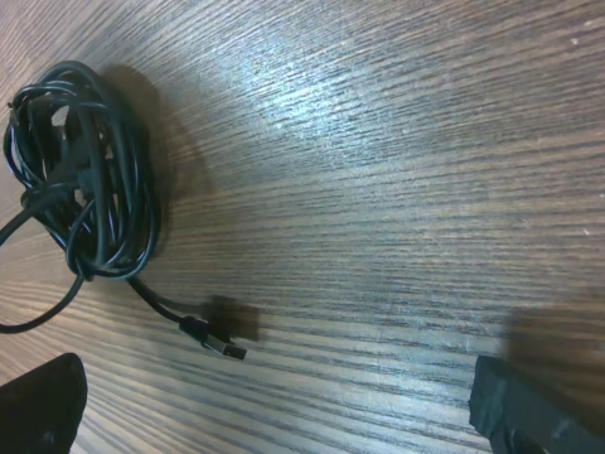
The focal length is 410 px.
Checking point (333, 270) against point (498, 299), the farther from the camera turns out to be point (333, 270).
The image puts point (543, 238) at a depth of 9.2 cm.
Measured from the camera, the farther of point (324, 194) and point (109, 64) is point (109, 64).
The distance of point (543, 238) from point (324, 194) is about 5.8 cm.
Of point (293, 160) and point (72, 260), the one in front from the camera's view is point (293, 160).
